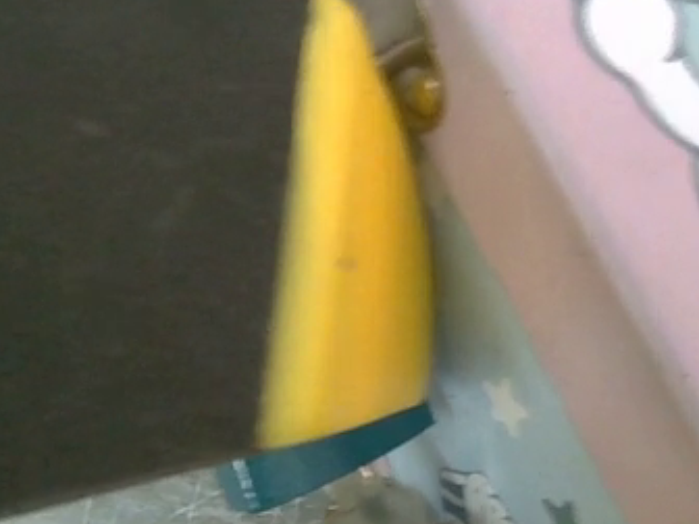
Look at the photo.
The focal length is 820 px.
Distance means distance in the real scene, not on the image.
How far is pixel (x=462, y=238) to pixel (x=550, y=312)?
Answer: 0.4 in
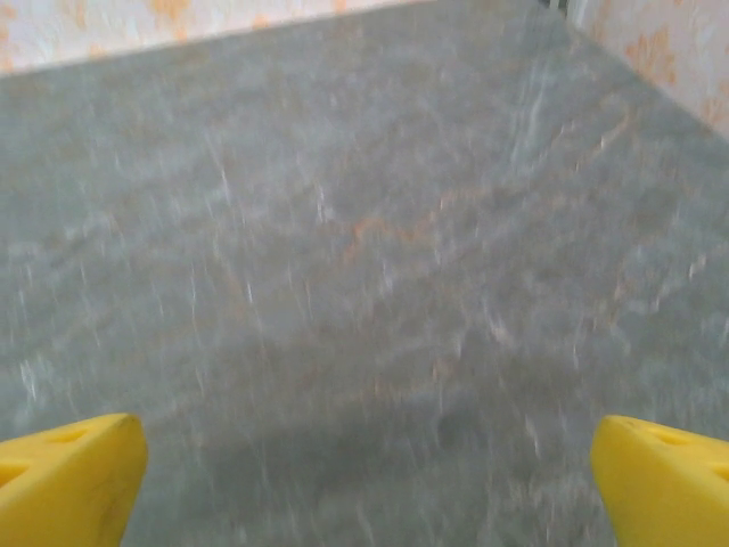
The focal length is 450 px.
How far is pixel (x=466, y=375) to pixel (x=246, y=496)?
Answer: 3.4 in
